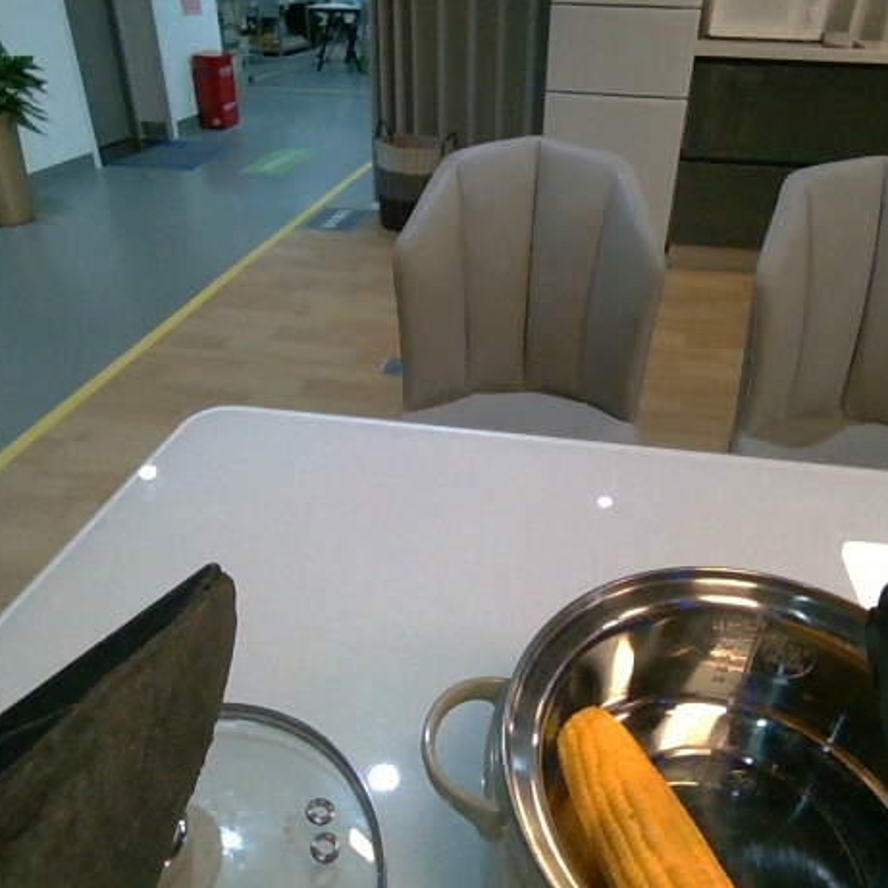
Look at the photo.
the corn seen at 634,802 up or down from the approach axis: down
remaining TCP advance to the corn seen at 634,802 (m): 0.130
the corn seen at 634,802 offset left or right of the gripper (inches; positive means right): +2.3
